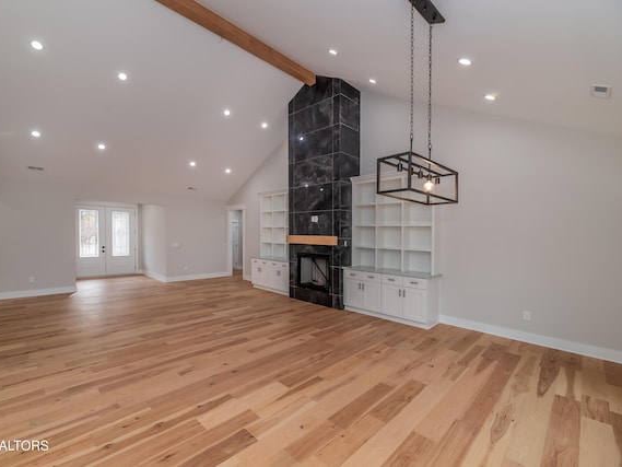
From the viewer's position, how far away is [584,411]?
2674 mm

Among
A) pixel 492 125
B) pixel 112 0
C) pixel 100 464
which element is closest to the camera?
pixel 100 464

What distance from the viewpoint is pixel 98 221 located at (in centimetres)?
983

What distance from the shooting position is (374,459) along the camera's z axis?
2022 millimetres

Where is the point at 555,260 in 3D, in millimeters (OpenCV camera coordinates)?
(3232, 363, 4126)

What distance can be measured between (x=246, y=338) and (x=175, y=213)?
20.4 feet

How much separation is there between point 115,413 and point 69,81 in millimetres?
4948

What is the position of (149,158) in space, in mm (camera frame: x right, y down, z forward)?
(-3801, -1765, 6925)

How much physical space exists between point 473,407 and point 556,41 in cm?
302

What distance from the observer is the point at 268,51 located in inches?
197

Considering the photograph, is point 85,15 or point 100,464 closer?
point 100,464

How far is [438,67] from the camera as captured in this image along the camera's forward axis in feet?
11.6

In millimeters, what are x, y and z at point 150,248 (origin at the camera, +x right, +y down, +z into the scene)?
(-5399, 517, 9902)

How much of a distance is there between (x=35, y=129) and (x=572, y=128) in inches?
335

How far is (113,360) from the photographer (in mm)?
3433

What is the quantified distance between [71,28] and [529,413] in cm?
671

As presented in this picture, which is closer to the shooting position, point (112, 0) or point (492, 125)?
point (112, 0)

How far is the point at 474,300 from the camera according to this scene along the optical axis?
15.9 feet

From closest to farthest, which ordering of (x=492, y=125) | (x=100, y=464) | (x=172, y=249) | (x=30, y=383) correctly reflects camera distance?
(x=100, y=464)
(x=30, y=383)
(x=492, y=125)
(x=172, y=249)

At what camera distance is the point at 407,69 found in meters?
4.01

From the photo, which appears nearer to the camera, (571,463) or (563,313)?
(571,463)

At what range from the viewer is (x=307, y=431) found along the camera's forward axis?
2.28 meters

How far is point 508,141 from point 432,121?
1208mm
